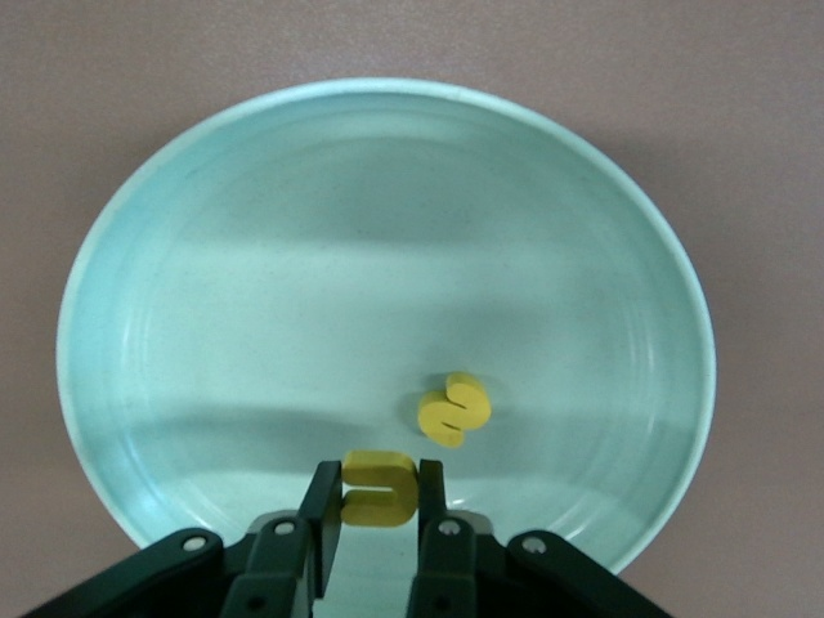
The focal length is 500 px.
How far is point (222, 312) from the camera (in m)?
0.164
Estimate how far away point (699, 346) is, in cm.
14.1
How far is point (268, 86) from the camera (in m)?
0.143
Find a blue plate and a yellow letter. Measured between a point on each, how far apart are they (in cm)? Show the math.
Blue plate: at (344, 243), depth ≈ 15.5 cm
Yellow letter: at (388, 507), depth ≈ 14.8 cm
Difference in the image plane ≈ 8.1 cm
Depth difference = 15.5 − 14.8 = 0.7 cm
Straight-line distance = √(difference in the image plane² + depth difference²) = √(8.1² + 0.7²) = 8.1 cm
